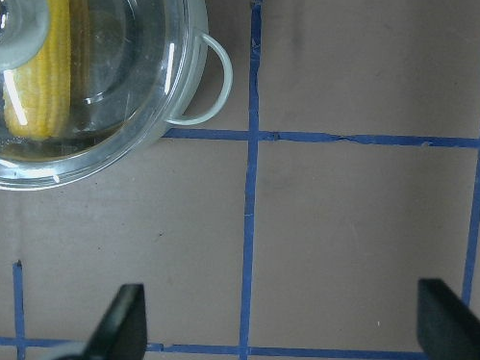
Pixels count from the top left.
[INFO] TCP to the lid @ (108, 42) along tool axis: 261 mm
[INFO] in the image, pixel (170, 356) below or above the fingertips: Below
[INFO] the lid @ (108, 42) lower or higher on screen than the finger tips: Higher
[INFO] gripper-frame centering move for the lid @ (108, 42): Left by 138 mm, up by 108 mm
